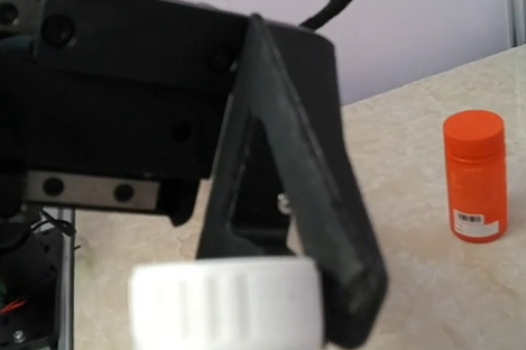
> If this image were mirrored left-to-right, would the orange bottle near [476, 174] then be to the left or right of the white-capped bottle near [224, 321]?
Left.
> If this photo were rotated 90 degrees counterclockwise, would the white-capped bottle near [224, 321] end up below or above the orange bottle near [476, 174]?
Below.
> Pulled directly away from the camera, would the white-capped bottle near [224, 321] lead the way ahead of the orange bottle near [476, 174]?
No.
